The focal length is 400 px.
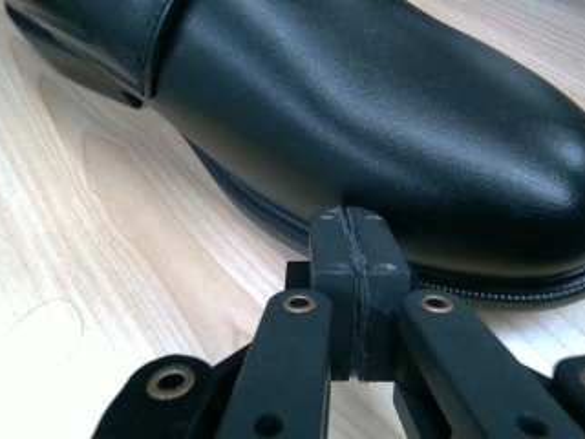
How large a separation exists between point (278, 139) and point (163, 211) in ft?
0.29

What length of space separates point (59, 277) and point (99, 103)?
0.300 ft

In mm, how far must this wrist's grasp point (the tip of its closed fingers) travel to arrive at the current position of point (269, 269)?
43

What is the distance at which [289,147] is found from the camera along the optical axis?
9.8cm

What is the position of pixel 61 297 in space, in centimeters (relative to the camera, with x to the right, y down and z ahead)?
(-9.2, 3.1, 16.1)

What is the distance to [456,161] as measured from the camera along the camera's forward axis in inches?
3.39

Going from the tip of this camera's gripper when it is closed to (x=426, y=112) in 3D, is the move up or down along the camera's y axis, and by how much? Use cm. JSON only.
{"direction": "up", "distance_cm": 3.3}

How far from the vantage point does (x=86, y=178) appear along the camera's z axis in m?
0.18

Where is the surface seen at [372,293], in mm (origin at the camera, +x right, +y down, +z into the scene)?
(15, 14, 76)

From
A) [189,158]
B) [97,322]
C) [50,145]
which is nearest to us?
[97,322]

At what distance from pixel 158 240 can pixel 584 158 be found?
5.66 inches

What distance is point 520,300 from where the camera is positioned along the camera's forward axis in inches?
3.75

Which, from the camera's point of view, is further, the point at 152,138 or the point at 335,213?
the point at 152,138

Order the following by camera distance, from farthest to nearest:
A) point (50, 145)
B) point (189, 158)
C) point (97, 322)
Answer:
point (50, 145)
point (189, 158)
point (97, 322)

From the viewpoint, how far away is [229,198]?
6.07 inches

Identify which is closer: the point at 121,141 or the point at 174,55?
the point at 174,55

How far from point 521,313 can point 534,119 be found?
6.3 centimetres

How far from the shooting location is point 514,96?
0.297ft

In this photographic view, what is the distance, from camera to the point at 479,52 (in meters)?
0.10

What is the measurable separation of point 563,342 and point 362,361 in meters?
0.08

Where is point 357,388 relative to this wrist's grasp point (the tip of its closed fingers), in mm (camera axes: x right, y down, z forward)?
(6, 43, 8)

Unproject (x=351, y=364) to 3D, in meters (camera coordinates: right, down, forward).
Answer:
(0.012, 0.030, 0.082)

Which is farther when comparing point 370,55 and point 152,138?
point 152,138

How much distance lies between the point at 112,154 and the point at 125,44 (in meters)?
0.09

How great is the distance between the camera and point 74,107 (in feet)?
0.68

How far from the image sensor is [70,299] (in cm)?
16.0

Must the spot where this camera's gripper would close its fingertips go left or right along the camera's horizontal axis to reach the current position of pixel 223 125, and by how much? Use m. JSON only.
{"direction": "left", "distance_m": 0.032}
